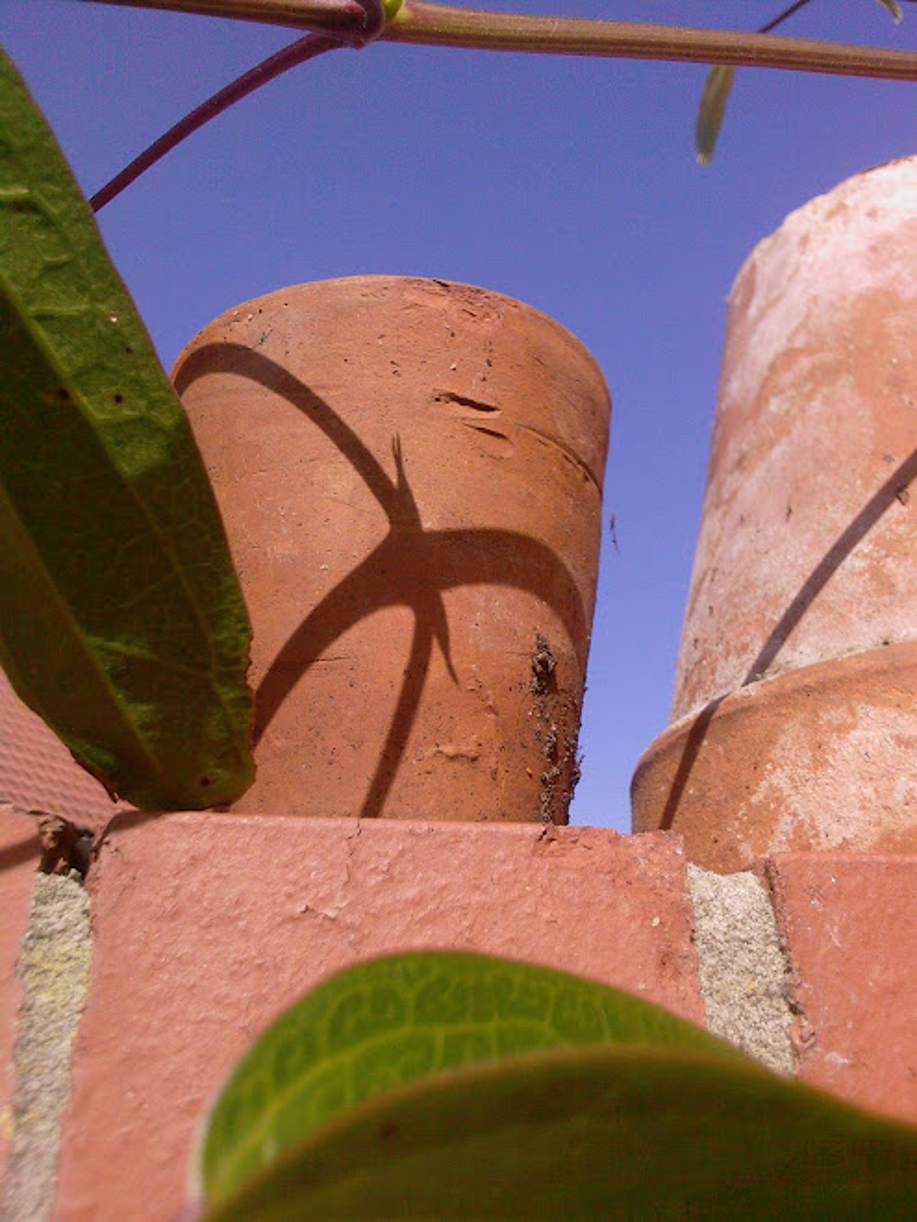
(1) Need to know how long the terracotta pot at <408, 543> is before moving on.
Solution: ~3.3 inches.
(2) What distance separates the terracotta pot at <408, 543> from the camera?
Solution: ~9.7 inches.
